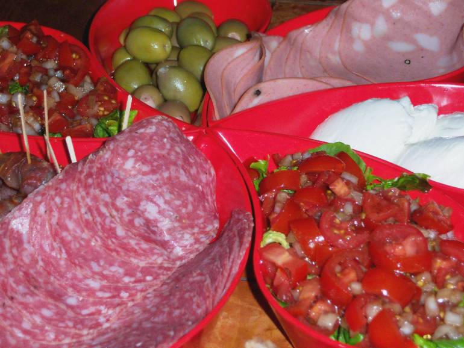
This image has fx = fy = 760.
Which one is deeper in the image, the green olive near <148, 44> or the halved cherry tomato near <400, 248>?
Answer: The green olive.
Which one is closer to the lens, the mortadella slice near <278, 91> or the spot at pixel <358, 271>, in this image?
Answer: The spot at pixel <358, 271>, I think.
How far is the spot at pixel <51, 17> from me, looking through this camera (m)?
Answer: It's 0.630 metres away.
